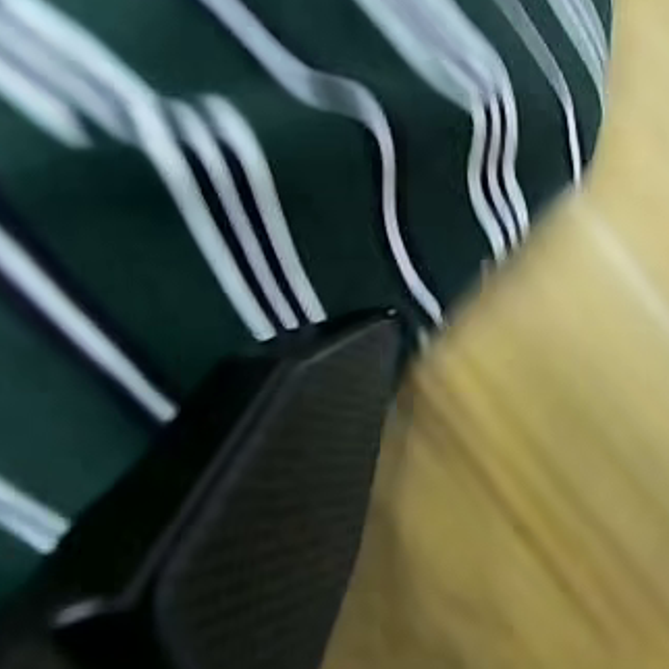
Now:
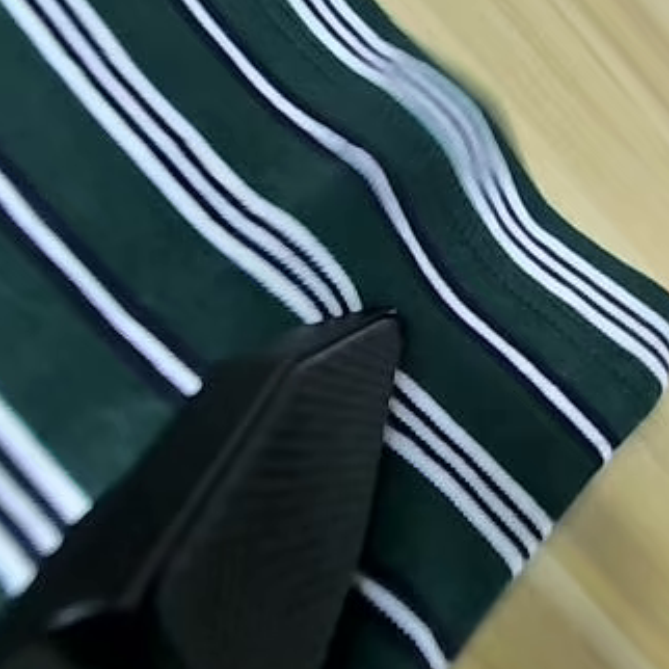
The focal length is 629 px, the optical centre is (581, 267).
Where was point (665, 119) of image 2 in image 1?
out of view
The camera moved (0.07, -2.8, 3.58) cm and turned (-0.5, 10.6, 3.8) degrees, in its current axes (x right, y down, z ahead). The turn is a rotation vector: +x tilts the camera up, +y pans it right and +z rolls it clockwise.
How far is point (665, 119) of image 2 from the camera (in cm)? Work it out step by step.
Match in image 1: out of view, so can't triangulate
Depth by eye ≈ 16.0 cm
